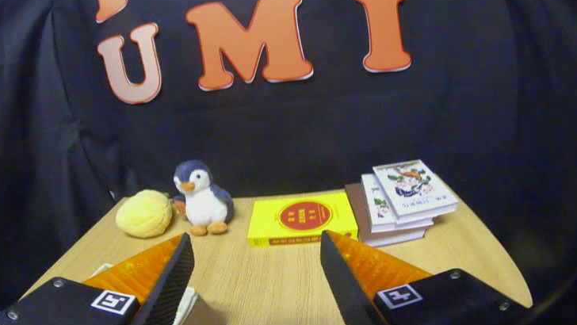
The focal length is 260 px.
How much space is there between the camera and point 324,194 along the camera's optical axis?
743 mm

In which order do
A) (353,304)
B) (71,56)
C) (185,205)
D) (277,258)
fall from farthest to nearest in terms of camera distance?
(71,56), (185,205), (277,258), (353,304)

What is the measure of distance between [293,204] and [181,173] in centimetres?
30.6

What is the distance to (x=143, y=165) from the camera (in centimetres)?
97.2

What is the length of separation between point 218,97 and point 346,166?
493 mm

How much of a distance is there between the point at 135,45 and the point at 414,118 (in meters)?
1.00

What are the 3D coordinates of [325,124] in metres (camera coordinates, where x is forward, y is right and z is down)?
(0.790, 0.115, -0.133)

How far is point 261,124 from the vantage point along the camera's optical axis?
0.81 m

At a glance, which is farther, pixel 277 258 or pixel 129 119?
pixel 129 119

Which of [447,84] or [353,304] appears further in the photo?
[447,84]

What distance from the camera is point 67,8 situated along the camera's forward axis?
632 millimetres

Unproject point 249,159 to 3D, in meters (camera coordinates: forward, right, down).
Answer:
(0.877, -0.132, -0.010)

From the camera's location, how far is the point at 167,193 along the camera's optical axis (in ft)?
3.33

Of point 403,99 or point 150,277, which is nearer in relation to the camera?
point 150,277

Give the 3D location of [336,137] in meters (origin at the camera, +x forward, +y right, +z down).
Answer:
(0.805, 0.152, -0.087)

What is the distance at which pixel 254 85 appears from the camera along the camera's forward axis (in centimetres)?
75.6

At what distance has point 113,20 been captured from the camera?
0.67 meters

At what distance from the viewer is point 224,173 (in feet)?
3.00

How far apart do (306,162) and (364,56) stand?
425 mm

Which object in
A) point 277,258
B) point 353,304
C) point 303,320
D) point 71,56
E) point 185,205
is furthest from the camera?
point 71,56

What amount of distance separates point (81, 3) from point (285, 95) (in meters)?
1.02

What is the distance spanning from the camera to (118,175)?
1.00 metres

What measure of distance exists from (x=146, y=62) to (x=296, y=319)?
0.96 m
